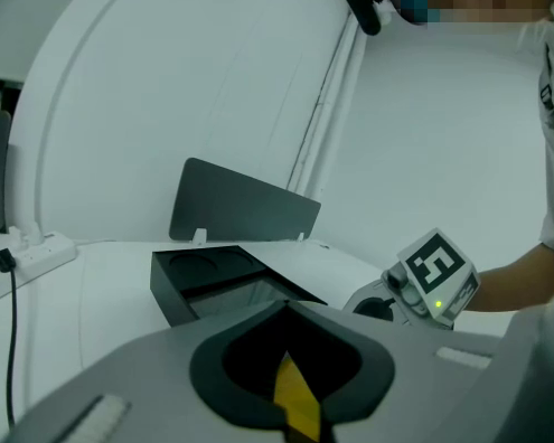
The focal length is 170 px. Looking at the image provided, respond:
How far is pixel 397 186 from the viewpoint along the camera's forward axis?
2.918 ft

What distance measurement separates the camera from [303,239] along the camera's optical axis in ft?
3.387

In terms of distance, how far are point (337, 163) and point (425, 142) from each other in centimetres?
60.9

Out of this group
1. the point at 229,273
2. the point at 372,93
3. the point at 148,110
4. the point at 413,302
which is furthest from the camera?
the point at 372,93

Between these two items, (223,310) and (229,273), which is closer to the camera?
(223,310)

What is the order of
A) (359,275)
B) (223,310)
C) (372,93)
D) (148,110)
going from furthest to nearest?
(372,93) > (359,275) > (148,110) > (223,310)

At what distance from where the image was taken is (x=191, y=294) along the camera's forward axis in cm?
21.8

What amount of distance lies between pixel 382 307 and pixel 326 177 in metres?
0.952

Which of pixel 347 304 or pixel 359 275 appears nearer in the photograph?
pixel 347 304

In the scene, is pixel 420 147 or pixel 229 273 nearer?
pixel 229 273

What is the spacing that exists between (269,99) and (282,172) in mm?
362

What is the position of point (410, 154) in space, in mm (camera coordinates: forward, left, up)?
(834, -825, 414)

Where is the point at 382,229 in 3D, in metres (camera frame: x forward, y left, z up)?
(0.946, -0.655, -0.055)

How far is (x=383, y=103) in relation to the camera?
915 mm

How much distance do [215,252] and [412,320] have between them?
35.0 centimetres

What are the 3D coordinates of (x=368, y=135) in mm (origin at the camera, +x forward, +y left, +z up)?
(990, -627, 590)

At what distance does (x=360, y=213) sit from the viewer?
102.8 cm

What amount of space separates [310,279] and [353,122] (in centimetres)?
114.4

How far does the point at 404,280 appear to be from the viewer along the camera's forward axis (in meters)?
0.162

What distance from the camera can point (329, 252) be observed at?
3.093ft

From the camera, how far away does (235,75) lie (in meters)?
0.487

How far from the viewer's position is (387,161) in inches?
36.28

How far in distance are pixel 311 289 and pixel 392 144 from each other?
103.9 cm
